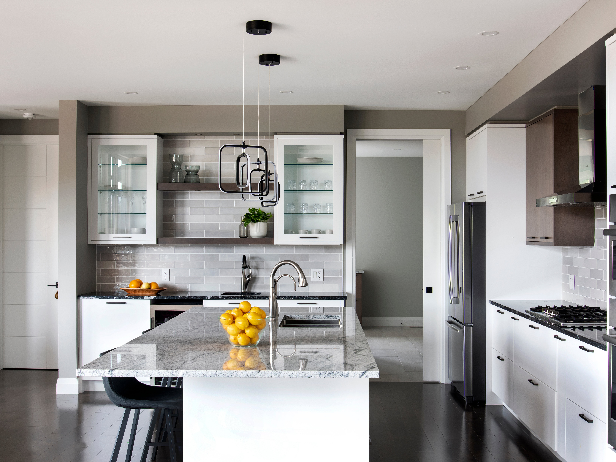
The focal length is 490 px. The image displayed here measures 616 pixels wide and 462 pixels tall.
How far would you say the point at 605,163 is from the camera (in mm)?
3132

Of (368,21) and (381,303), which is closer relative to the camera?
(368,21)

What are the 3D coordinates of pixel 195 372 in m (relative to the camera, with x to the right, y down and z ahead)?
(-0.46, 0.58, 1.99)

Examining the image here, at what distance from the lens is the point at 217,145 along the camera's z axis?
5051mm

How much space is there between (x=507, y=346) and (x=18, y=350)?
501 cm

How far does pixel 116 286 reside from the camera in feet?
16.5

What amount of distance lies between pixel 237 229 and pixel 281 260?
56 cm

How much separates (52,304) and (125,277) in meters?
1.02

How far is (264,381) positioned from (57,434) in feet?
7.30

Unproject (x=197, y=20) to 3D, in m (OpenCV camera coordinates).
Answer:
(-0.65, -1.23, 2.83)

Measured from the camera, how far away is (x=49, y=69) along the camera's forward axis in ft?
12.1

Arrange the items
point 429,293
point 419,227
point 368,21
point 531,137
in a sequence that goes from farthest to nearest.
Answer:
point 419,227 → point 429,293 → point 531,137 → point 368,21

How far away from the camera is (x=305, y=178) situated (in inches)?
188

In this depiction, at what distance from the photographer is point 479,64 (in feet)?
11.9

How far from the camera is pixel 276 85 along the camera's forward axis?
414cm

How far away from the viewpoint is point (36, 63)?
3580 mm

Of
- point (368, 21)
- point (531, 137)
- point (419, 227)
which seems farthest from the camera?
point (419, 227)

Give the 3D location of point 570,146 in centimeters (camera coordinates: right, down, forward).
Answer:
(204, -65, 383)

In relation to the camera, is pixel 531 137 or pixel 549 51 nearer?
pixel 549 51

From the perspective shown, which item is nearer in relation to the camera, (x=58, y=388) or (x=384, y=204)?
(x=58, y=388)

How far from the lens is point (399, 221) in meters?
8.11

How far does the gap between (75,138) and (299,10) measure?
2874 mm

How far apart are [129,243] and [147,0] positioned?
2.72m
